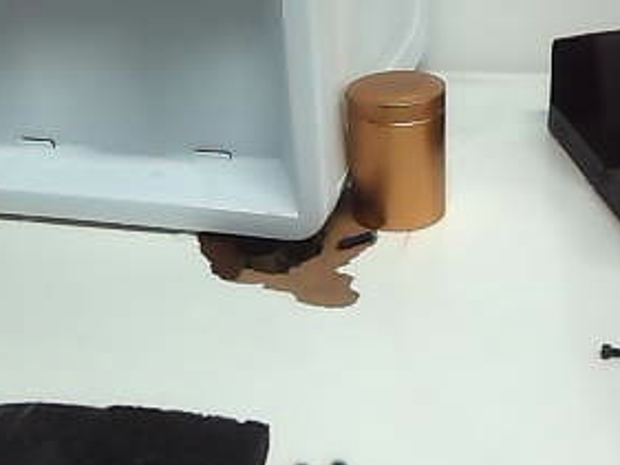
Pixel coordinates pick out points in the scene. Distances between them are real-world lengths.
Prompt: Between point (336,289) and point (347,276), what's the distance?
Response: Approximately 0.4 inches

Prompt: Say whether point (347,276) is located less than 9 inches from the camera that shot this.
Response: No

Prompt: Which of point (557,98) and point (420,144) is the camera farther from?
Response: Point (557,98)

Prompt: Please tell me the depth of point (76,250) as seen from the camera.
Response: Approximately 18.5 inches

Prompt: Work out how far point (336,289) is from the camera's viewpoint.
Response: Approximately 16.8 inches

Prompt: How far is point (215,12) from me, looking through this camera?
Response: Approximately 17.7 inches

